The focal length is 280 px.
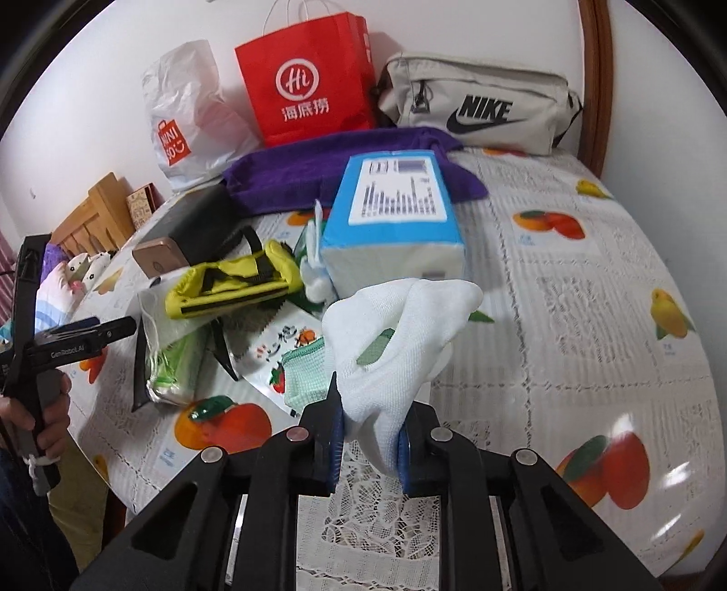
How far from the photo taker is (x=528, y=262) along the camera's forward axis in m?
0.21

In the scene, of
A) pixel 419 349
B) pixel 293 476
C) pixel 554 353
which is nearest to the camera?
pixel 293 476

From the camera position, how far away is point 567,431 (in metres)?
0.12

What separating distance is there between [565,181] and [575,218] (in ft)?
0.41

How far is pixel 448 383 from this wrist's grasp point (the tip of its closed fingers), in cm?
5.2

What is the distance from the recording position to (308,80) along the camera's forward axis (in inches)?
14.35

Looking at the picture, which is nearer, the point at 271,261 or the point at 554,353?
the point at 554,353

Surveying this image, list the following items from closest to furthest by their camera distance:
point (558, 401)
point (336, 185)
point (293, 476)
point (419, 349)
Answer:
point (293, 476) → point (419, 349) → point (558, 401) → point (336, 185)

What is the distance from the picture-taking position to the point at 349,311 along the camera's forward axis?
0.381 ft

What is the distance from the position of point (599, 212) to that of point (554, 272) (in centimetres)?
17.3

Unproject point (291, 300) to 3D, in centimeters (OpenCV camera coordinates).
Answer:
(-6.1, -0.7, 21.2)

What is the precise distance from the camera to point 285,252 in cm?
20.9

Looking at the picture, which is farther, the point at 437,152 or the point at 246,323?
the point at 437,152

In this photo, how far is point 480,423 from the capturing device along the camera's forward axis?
13.5 cm

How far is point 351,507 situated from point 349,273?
14.0 centimetres

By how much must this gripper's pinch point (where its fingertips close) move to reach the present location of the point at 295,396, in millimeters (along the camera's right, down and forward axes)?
(-41, 10, 12)

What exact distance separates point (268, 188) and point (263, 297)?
18.0 centimetres

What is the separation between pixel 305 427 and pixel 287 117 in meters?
0.55

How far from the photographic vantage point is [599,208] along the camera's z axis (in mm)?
258

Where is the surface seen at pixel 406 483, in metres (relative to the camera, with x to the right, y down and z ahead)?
(0.010, 0.046, 0.064)

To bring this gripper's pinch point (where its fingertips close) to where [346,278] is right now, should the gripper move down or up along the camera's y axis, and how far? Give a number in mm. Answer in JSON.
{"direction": "up", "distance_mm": 57}

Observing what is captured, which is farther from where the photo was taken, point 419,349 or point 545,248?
point 545,248

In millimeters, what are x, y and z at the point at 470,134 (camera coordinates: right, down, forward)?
(169, -294, 381)

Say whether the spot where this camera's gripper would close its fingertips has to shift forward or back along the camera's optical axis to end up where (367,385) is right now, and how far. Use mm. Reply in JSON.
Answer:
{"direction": "back", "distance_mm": 37}

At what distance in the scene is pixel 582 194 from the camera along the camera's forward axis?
0.28 metres

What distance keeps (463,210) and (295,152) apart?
0.34m

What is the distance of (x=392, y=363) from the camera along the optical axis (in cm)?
9.4
